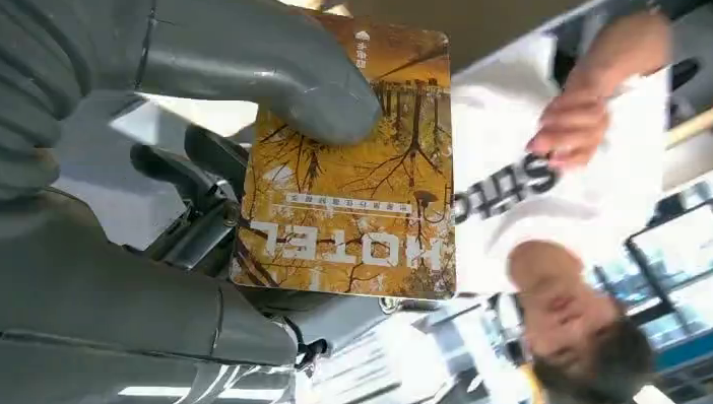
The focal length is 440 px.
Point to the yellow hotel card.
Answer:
(353, 189)

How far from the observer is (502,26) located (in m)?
0.295

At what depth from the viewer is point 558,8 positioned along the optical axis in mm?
279

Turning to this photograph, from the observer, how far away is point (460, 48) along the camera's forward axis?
0.997 feet

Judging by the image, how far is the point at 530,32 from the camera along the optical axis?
0.924 ft
